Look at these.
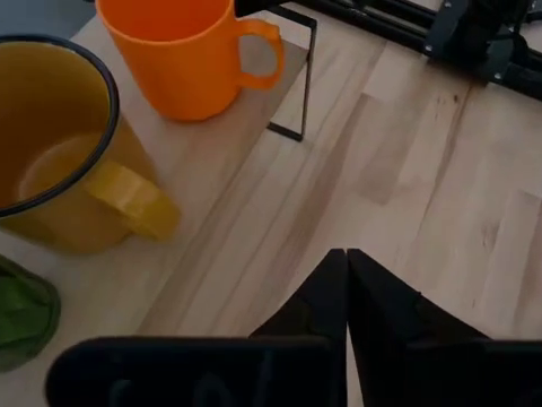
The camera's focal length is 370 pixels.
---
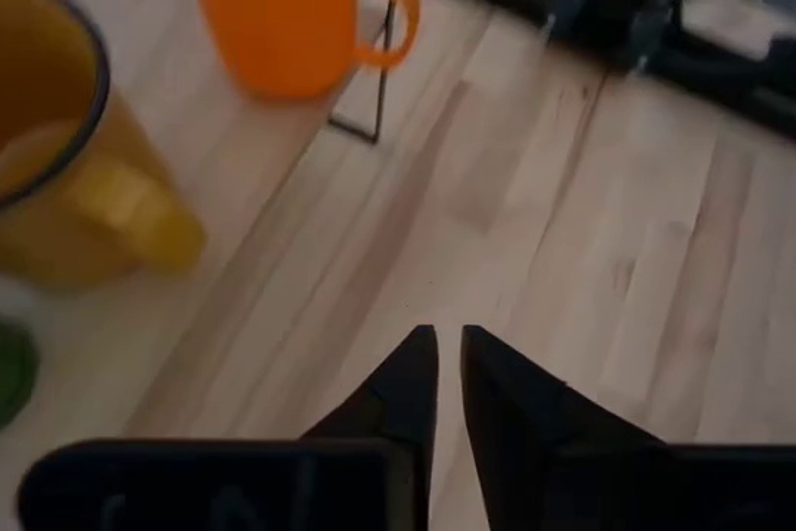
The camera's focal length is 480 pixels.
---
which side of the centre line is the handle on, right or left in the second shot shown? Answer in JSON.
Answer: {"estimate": "left"}
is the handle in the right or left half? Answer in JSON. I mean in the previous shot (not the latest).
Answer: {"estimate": "left"}
